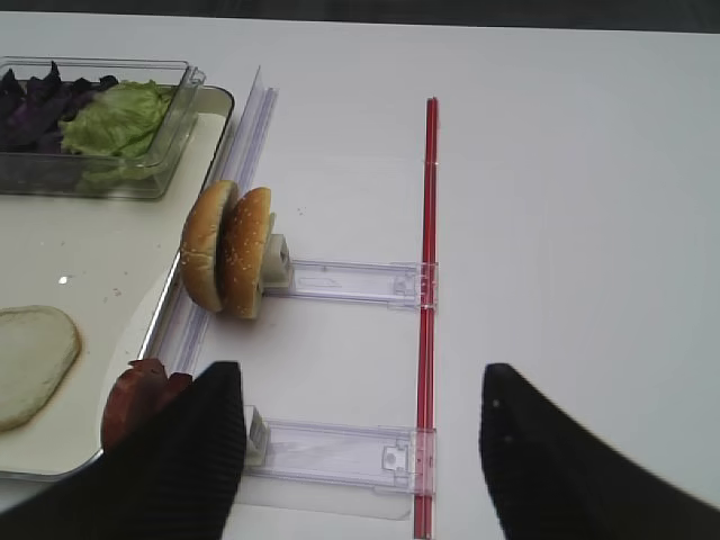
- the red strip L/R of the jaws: Right
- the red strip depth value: 34.6 centimeters
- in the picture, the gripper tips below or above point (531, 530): Above
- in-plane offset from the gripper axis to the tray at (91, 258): Left 20.8 centimeters, down 8.7 centimeters
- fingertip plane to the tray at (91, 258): 29.9 centimeters
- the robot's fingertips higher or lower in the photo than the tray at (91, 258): Lower
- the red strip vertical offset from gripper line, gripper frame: Down 15.2 centimeters
